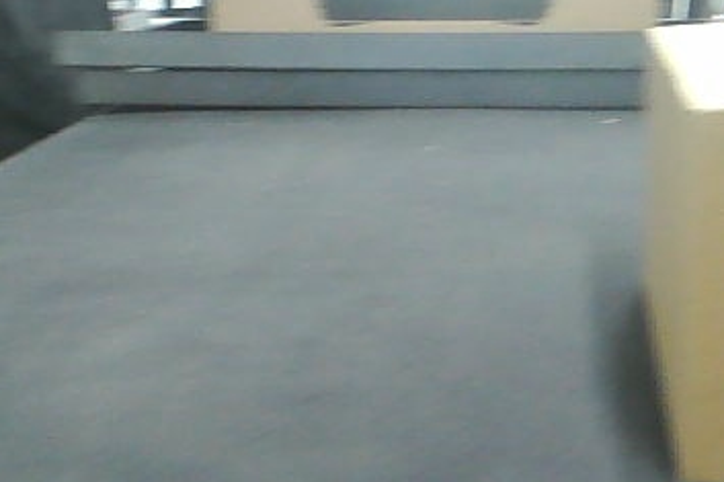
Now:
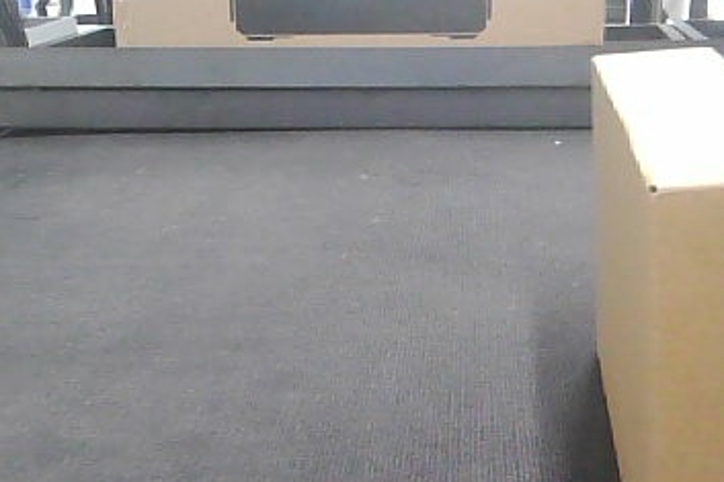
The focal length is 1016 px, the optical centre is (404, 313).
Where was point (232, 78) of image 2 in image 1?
[307, 61]
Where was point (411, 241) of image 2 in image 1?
[477, 207]
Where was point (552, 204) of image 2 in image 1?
[609, 177]
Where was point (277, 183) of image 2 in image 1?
[351, 157]
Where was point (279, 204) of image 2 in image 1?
[354, 174]
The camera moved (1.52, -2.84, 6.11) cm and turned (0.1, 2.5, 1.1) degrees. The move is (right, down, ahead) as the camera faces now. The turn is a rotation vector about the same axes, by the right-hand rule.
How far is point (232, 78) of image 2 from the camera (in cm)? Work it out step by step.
Same point in image 1: (307, 61)
Lens distortion: small
Without the rotation = (307, 61) rotated by (-0.1, -2.5, -1.1) degrees = (257, 64)
Disparity in x = 257 - 232 = 25 px
Pixels from centre = 257 - 404 = -147 px
Depth = (focal length * move right - pixels from centre * move ahead) / disparity = (1016 * 1.52 - (-147) * 6.11) / 25 = (1544.32 - (-898.17)) / 25 = 2442.49 / 25 = 97.7 cm
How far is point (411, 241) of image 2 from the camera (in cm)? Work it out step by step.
Same point in image 1: (477, 207)
Lens distortion: small
Without the rotation = (477, 207) rotated by (-0.1, -2.5, -1.1) degrees = (431, 208)
Disparity in y = 208 - 241 = -33 px
Pixels from centre = 208 - 313 = -105 px
Depth = (focal length * move down - pixels from centre * move ahead) / disparity = (1016 * (-2.84) - (-105) * 6.11) / (-33) = (-2885.44 - (-641.55)) / (-33) = -2243.89 / (-33) = 68.0 cm
